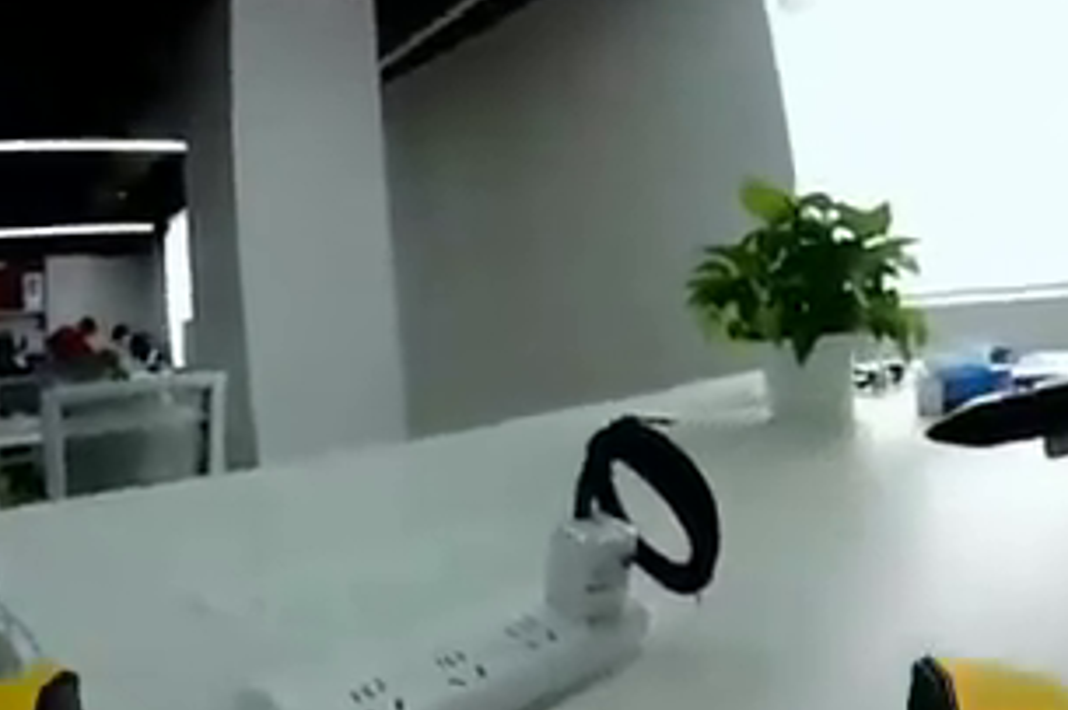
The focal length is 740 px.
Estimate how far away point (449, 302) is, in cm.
374.4
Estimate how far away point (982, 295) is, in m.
1.935
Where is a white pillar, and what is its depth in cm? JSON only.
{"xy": [285, 215], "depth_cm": 290.6}
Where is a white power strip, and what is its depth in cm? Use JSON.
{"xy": [439, 690], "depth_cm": 30.5}
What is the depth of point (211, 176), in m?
2.957
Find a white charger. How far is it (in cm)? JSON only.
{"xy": [586, 575], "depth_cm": 35.9}
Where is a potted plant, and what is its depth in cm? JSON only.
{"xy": [803, 288], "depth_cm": 96.4}
